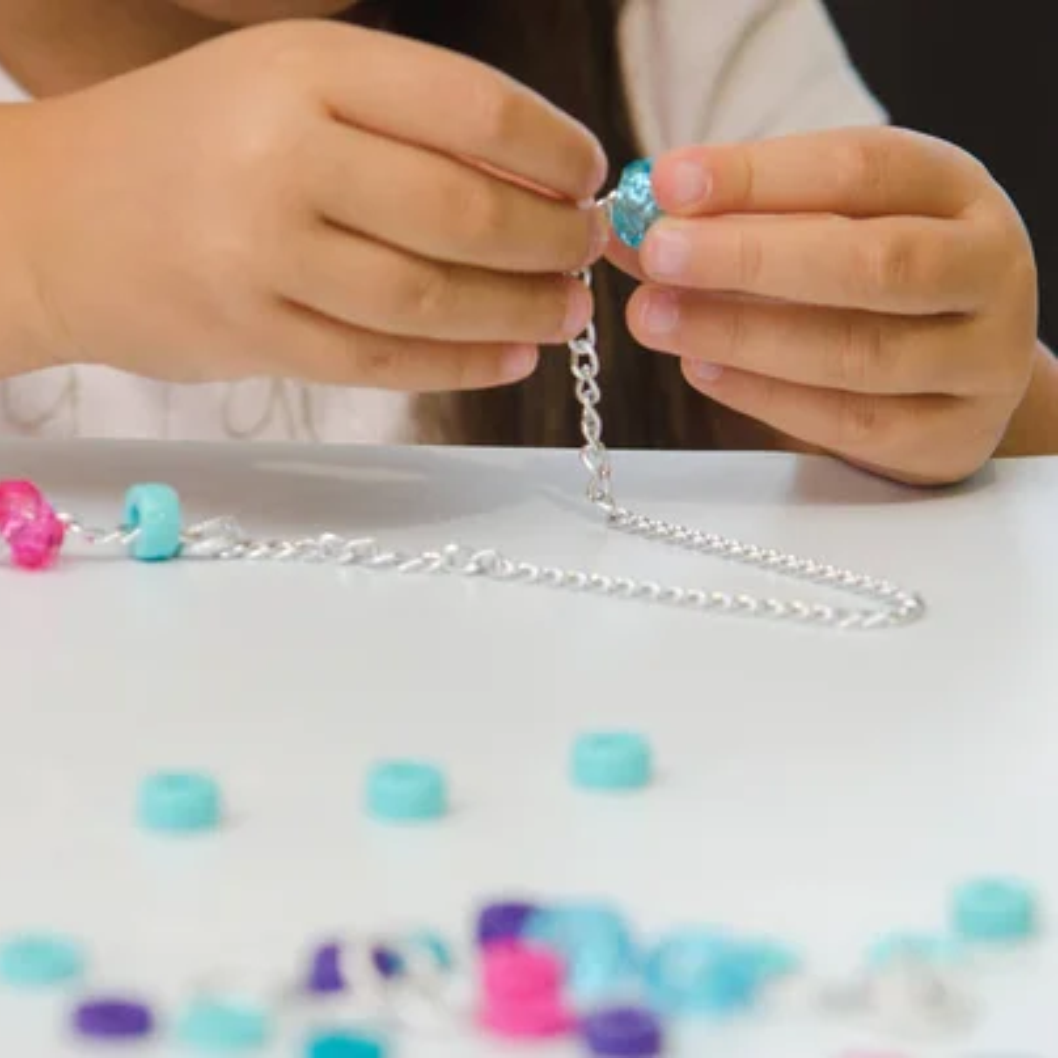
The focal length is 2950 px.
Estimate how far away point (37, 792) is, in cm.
33.3
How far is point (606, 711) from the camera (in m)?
0.36
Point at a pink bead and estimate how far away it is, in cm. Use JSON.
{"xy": [522, 991], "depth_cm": 29.0}
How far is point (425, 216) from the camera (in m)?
0.41
